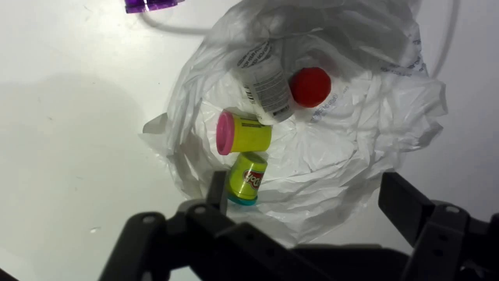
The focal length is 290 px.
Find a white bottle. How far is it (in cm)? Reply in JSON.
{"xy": [260, 71], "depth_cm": 27.3}
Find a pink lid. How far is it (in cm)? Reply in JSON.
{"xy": [226, 119], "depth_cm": 31.6}
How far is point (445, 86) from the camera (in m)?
0.351
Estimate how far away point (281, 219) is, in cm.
38.7
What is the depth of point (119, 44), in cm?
29.2
